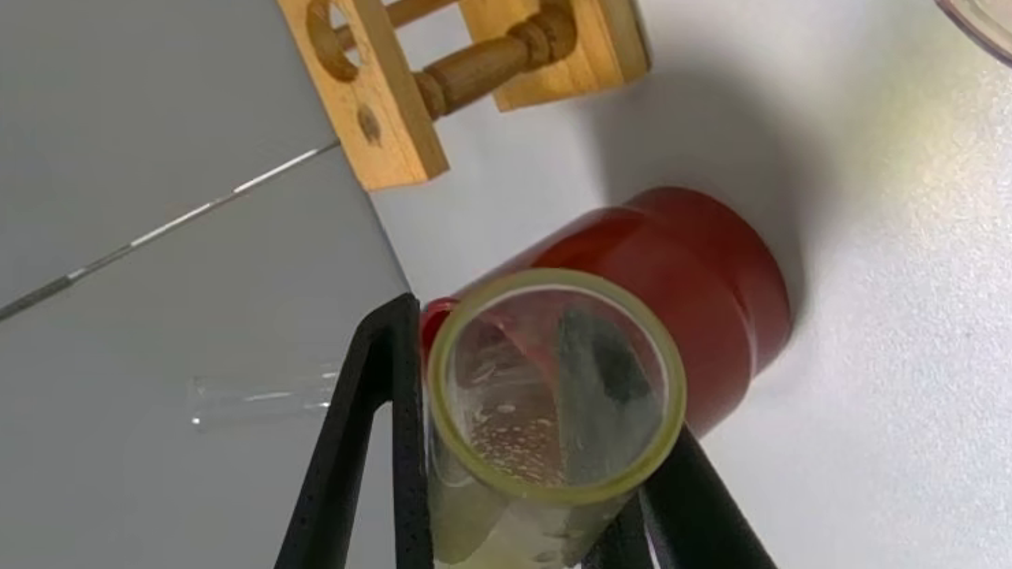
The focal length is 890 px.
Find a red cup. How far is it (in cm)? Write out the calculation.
Pixel: (668, 245)
Opposite edges: (560, 230), (775, 357)
Span in pixels = √((775 − 560)² + (357 − 230)²) = 250 px
Real span ≈ 7.6 cm
Depth = focal length × real span ÷ span in pixels = 890 × 7.6 ÷ 250 = 27.1 cm
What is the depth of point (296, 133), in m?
0.444
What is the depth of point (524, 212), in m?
0.360
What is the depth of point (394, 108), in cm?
22.3
